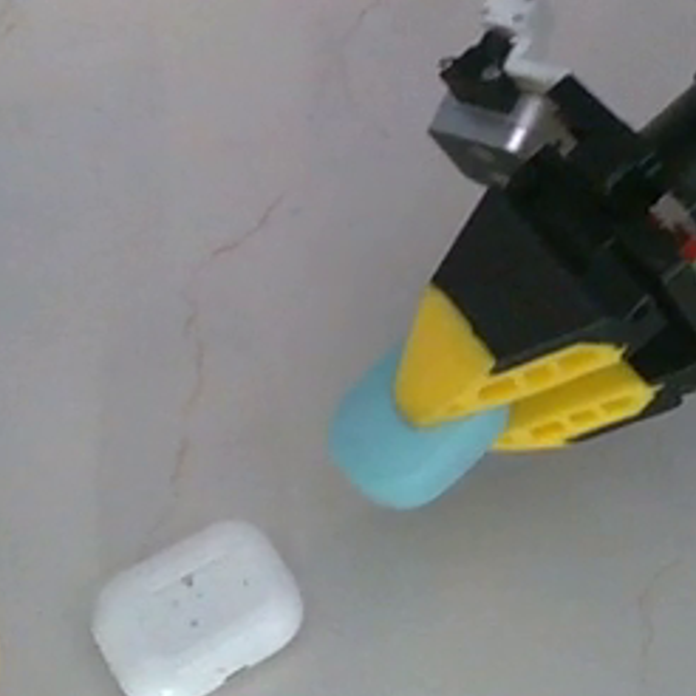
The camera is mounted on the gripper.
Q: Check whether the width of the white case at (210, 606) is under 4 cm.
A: Nope
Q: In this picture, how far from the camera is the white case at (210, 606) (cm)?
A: 32.9
